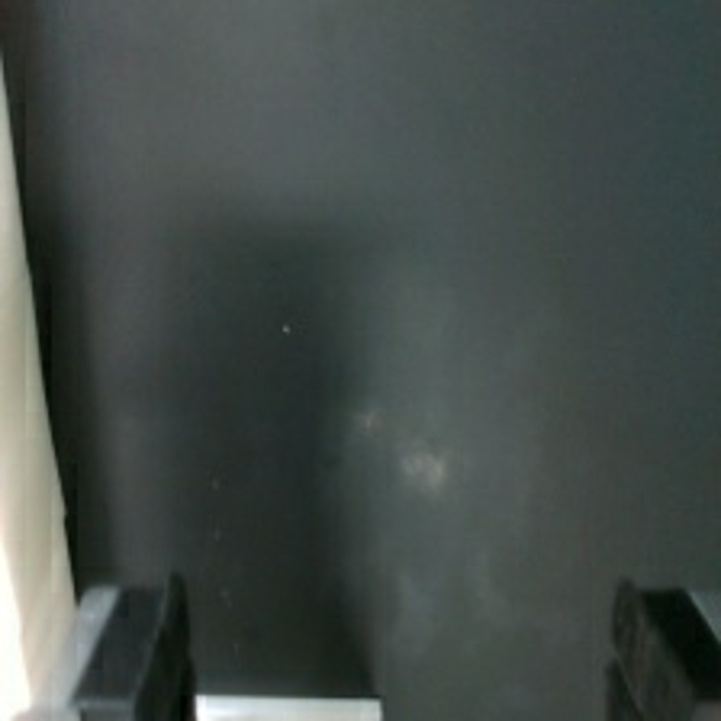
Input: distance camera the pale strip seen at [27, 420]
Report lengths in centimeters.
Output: 15.1 cm.
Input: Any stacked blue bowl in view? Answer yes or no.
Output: No.
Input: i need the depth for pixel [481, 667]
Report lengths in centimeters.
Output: 20.5 cm.
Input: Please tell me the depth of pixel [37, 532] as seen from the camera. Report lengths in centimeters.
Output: 15.7 cm.
